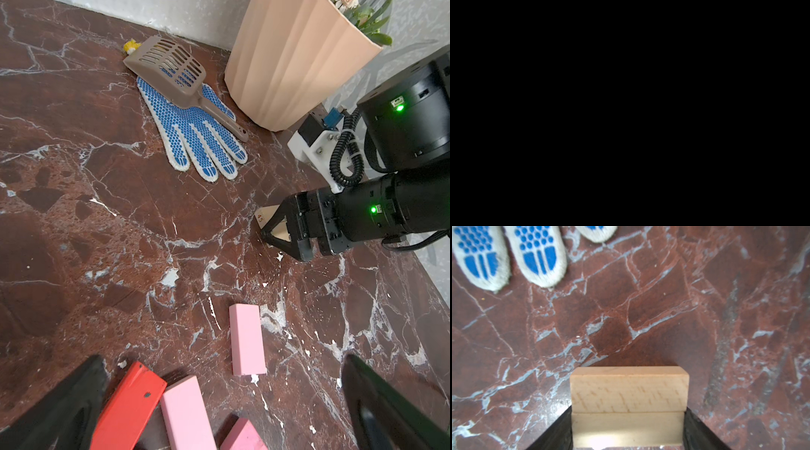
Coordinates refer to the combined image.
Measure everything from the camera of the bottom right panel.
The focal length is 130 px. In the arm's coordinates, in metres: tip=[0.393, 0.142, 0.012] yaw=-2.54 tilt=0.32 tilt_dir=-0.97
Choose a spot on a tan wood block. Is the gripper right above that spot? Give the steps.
Tan wood block: at (627, 428)
Spot straight below the gripper: (625, 411)
Gap right in the image ≈ 0.002 m
Gap up in the image ≈ -0.001 m
Image right, in the arm's axes = (cos(yaw), sin(yaw)) = (cos(-2.54), sin(-2.54)) = (-0.824, -0.566)
Image up, in the arm's axes = (-sin(yaw), cos(yaw)) = (0.566, -0.824)
Move = gap right × image right + gap up × image up = 0.002 × (-0.824, -0.566) + (-0.001) × (0.566, -0.824) = (-0.002, 0.000) m
New position = tip + move = (0.393, 0.142) + (-0.002, 0.000) = (0.391, 0.142) m
Distance to move = √((-0.002)² + 0.000²) = 0.002 m
Lined up (within 0.02 m)? 0.002 < 0.02, so yes
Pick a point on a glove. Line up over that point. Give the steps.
Glove: at (537, 255)
Spot straight below the gripper: (625, 411)
Gap right in the image ≈ -0.051 m
Gap up in the image ≈ 0.099 m
Image right, in the arm's axes = (cos(yaw), sin(yaw)) = (cos(-2.54), sin(-2.54)) = (-0.824, -0.566)
Image up, in the arm's axes = (-sin(yaw), cos(yaw)) = (0.566, -0.824)
Move = gap right × image right + gap up × image up = -0.051 × (-0.824, -0.566) + 0.099 × (0.566, -0.824) = (0.098, -0.053) m
New position = tip + move = (0.393, 0.142) + (0.098, -0.053) = (0.491, 0.089) m
Distance to move = √(0.098² + (-0.053)²) = 0.111 m
Already lined up (within 0.02 m)? 0.111 ≥ 0.02, so no
